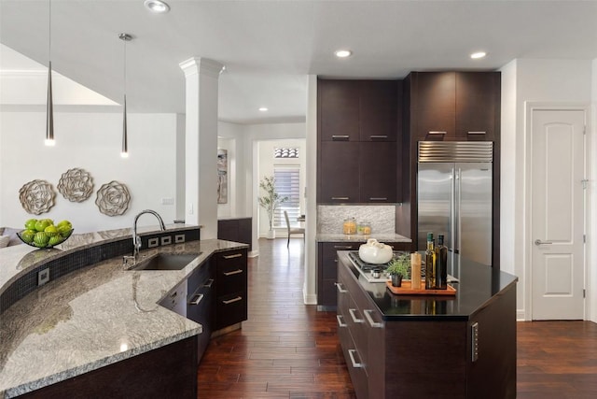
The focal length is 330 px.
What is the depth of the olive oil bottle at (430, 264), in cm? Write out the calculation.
Endpoints: (430, 232), (430, 289)
True size ≈ 28.5 cm
Size in pixels = 289 - 232 = 57 px
Depth = focal length × true size / size in pixels = 330 × 28.5 / 57 = 165.0 cm
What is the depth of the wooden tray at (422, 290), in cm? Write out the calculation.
Endpoints: (386, 287), (455, 288)
True size ≈ 34.1 cm
Size in pixels = √((455 - 386)² + (288 - 287)²) = 69 px
Depth = focal length × true size / size in pixels = 330 × 34.1 / 69 = 163.1 cm
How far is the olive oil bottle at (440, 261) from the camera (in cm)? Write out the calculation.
Endpoints: (441, 234), (440, 288)
True size ≈ 27.7 cm
Size in pixels = √((441 - 440)² + (288 - 234)²) = 54 px
Depth = focal length × true size / size in pixels = 330 × 27.7 / 54 = 169.3 cm
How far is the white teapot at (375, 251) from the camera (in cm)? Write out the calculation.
Endpoints: (358, 251), (393, 251)
True size ≈ 23.4 cm
Size in pixels = 393 - 358 = 35 px
Depth = focal length × true size / size in pixels = 330 × 23.4 / 35 = 220.6 cm
